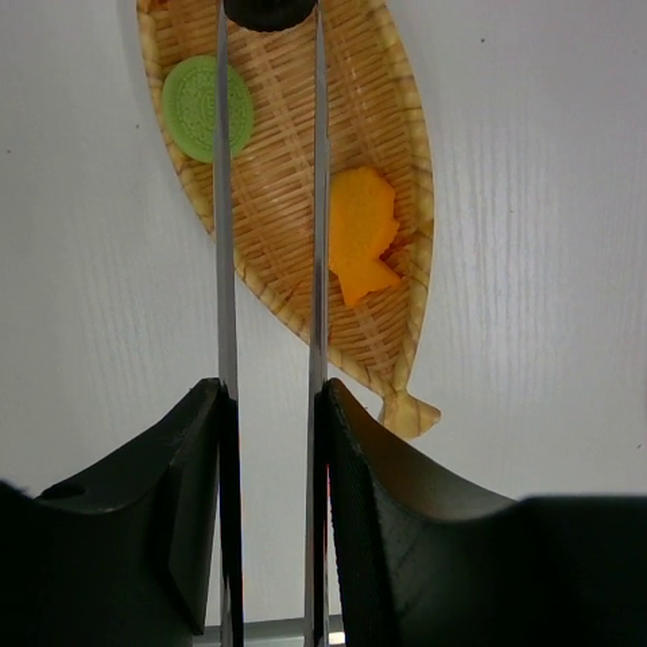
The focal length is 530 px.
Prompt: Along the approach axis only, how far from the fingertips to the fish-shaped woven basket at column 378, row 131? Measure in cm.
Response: 13.4 centimetres

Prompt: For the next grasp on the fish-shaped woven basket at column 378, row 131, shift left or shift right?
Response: right

